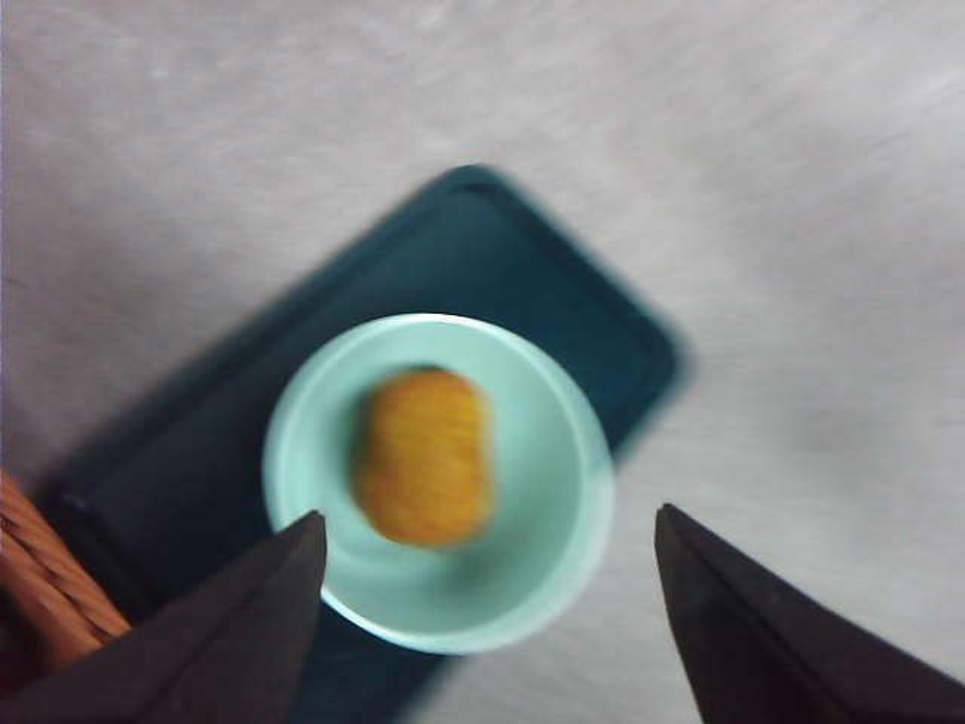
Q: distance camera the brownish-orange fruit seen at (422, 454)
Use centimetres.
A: 26.4 centimetres.
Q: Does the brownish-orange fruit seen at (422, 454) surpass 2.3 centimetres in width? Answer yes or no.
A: Yes.
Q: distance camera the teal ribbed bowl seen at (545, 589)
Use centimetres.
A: 25.6 centimetres.
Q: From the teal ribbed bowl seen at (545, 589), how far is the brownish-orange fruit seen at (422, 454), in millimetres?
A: 68 millimetres.
